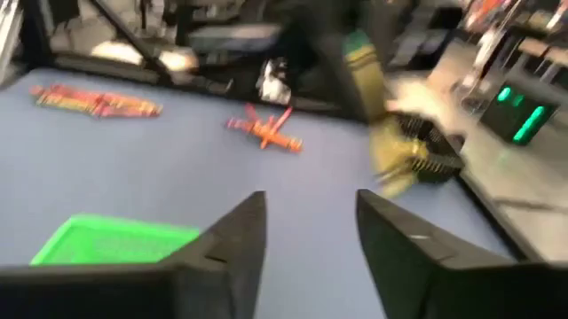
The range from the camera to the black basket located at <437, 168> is 16.2 in.
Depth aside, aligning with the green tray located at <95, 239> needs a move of 5.8 in to the left and 2.9 in down.
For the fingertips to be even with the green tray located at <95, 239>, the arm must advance 3.1 in.
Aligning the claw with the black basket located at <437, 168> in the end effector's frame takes 8.3 in to the right and 4.1 in down.
